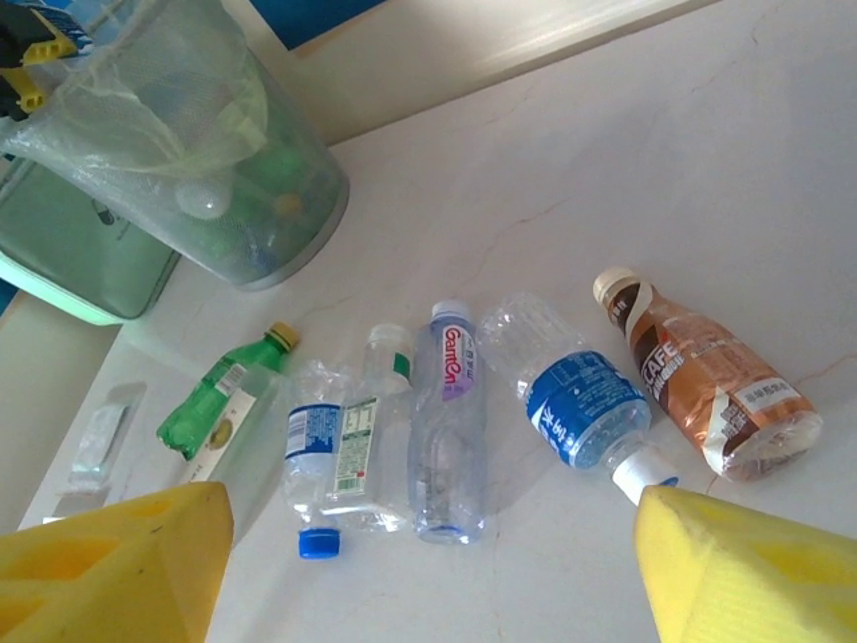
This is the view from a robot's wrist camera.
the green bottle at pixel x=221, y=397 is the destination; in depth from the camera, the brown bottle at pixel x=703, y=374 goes farther
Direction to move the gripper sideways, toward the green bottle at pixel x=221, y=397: left.
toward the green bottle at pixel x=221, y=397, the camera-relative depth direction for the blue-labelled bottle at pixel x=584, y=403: farther
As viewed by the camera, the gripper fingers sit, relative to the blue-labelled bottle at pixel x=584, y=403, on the left.
